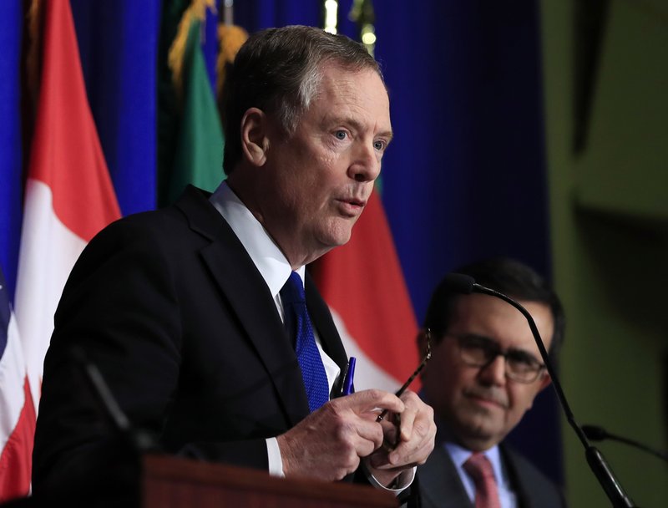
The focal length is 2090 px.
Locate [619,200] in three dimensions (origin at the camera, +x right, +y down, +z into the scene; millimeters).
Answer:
(1368, -258, 10023)

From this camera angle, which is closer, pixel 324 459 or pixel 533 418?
pixel 324 459

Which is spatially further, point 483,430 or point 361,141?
point 483,430

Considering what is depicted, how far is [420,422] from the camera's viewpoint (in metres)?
3.49

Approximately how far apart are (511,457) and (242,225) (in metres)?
2.75

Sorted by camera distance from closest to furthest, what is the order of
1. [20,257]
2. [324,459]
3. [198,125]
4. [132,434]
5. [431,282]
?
[132,434]
[324,459]
[20,257]
[198,125]
[431,282]

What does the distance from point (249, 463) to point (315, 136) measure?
1.05 meters

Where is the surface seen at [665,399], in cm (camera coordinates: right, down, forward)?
(173, 76, 1093)

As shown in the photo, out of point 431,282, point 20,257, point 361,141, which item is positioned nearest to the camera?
point 361,141

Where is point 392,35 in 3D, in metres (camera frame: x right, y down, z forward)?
(0.25, -0.93, 8.91)

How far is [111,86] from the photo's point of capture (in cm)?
586

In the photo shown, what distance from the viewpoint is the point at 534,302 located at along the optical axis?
6.36m

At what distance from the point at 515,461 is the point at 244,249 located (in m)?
2.88

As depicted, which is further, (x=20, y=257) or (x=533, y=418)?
(x=533, y=418)

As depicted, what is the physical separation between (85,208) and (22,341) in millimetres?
612

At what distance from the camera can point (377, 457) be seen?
346 centimetres

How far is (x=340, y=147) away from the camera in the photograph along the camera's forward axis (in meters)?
3.98

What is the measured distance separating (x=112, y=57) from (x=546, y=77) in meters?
4.13

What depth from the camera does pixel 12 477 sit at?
4.70 meters

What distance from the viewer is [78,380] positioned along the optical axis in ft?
9.95

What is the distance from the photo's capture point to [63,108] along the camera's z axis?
18.2ft

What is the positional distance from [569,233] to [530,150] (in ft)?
1.54

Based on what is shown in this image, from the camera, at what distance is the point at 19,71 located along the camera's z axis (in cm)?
556
